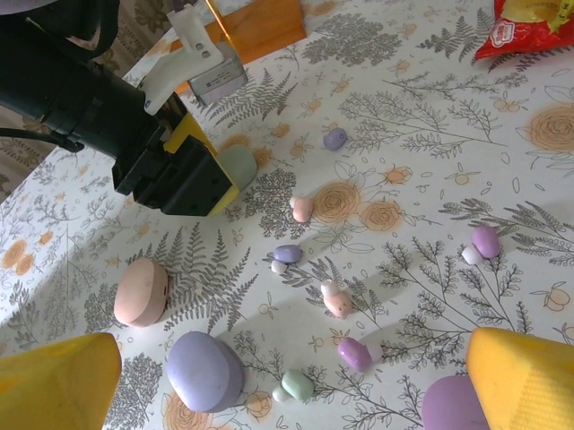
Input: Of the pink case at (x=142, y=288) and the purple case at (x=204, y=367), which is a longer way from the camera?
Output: pink case
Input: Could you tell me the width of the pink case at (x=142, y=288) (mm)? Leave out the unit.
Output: 45
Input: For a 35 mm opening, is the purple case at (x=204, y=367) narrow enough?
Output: no
